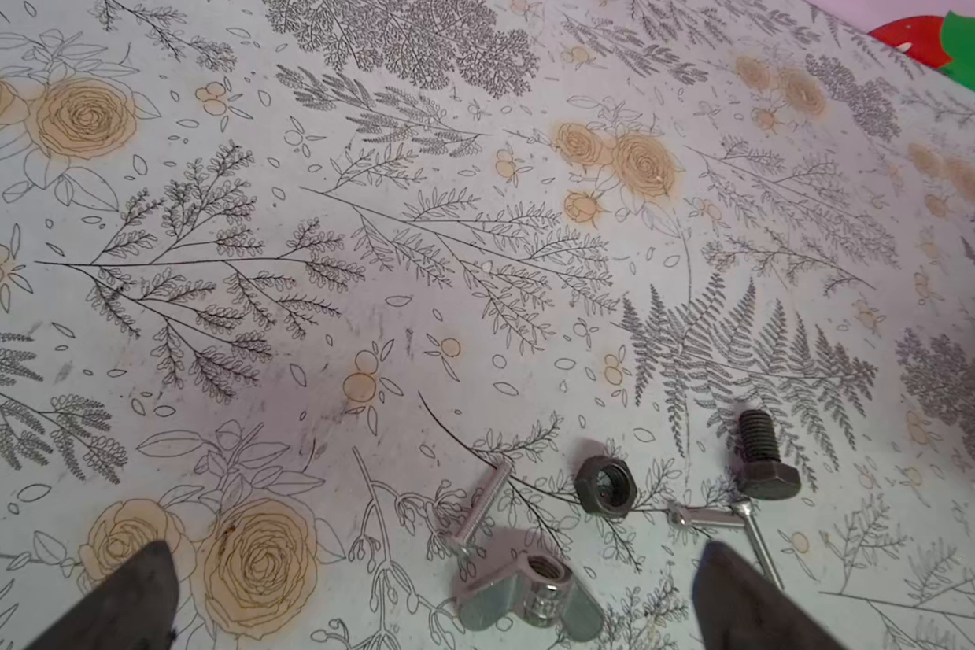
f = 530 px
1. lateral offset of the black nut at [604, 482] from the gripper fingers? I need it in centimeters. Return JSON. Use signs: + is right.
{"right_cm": 6.6}
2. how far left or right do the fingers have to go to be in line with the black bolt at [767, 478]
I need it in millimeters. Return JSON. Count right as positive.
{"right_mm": 136}
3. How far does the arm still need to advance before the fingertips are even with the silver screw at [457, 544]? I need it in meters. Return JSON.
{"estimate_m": 0.065}
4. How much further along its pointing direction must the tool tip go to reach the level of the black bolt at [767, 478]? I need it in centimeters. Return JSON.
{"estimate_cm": 9.7}
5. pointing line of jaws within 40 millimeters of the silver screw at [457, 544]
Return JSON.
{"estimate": false}
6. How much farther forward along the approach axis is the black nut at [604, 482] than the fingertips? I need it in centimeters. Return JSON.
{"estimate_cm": 9.4}
